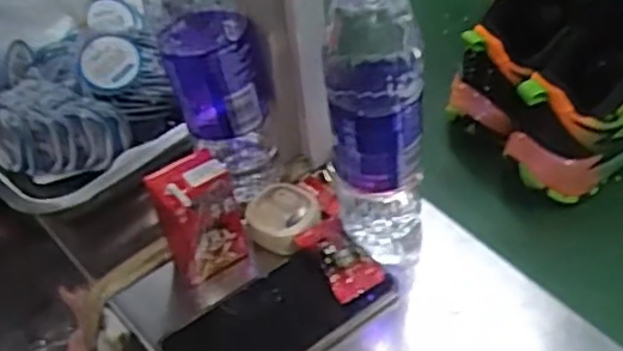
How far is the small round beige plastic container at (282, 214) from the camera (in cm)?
57.6
